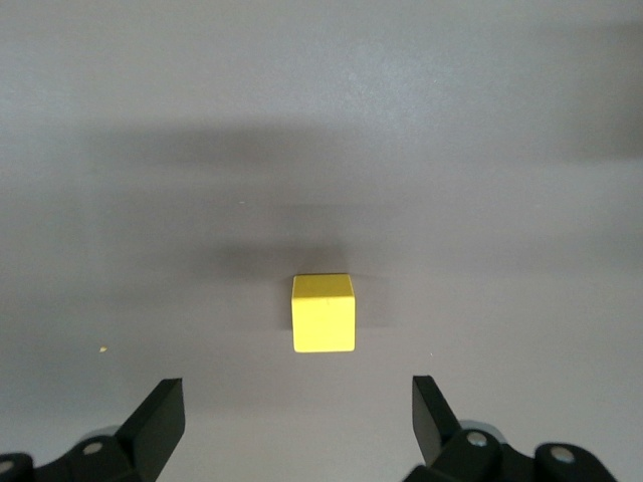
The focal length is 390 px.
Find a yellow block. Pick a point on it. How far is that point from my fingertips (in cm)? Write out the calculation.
Where the fingertips would meet: pixel (298, 384), depth ≈ 16.4 cm
Yellow block: pixel (324, 314), depth ≈ 30.8 cm
Ahead = object depth − fingertip depth = 30.8 − 16.4 = 14.4 cm
Right of the fingertips ≈ 1.1 cm
Down from the fingertips ≈ -0.2 cm
Distance = √(ahead² + right² + down²) = √(14.4² + 1.1² + (-0.2)²) = 14.4 cm
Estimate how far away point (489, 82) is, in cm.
30.2
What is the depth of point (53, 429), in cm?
39.4
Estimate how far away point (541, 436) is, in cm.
41.0
